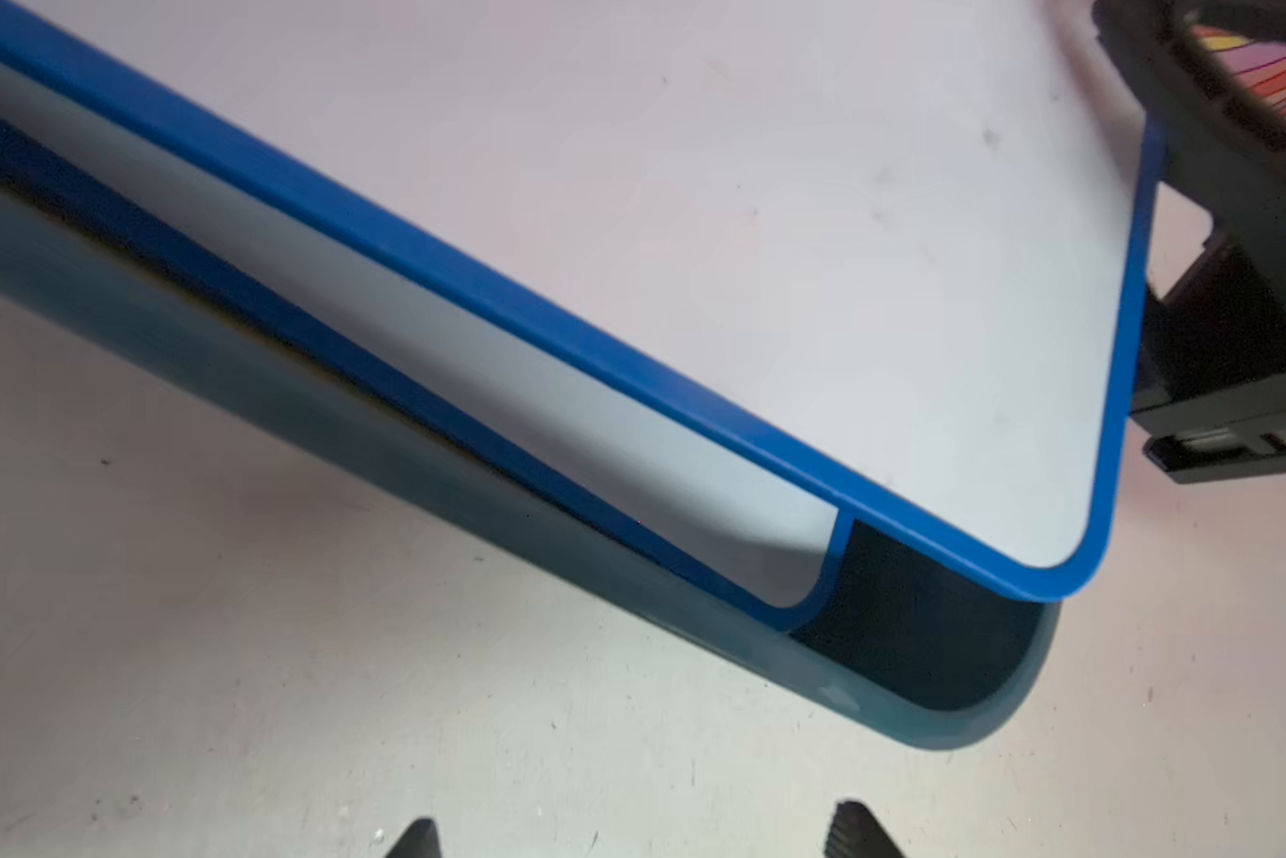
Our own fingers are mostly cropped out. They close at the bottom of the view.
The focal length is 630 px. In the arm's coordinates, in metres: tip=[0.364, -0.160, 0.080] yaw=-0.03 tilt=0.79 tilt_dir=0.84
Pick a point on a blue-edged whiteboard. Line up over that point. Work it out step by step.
Blue-edged whiteboard: at (701, 212)
Spot straight below the gripper: (461, 752)
Gap right in the image: about 0.007 m
Gap up in the image: about 0.090 m
Image right, in the arm's axes = (cos(yaw), sin(yaw)) = (cos(-0.03), sin(-0.03)) = (1.000, -0.030)
Image up, in the arm's axes = (-sin(yaw), cos(yaw)) = (0.030, 1.000)
Move = gap right * image right + gap up * image up = 0.007 * (1.000, -0.030) + 0.090 * (0.030, 1.000) = (0.010, 0.090) m
New position = tip + move = (0.364, -0.160) + (0.010, 0.090) = (0.374, -0.070) m
Length of the move = sqrt(0.010^2 + 0.090^2) = 0.091 m
Lined up before moving (within 0.02 m)? 0.091 >= 0.02, so no
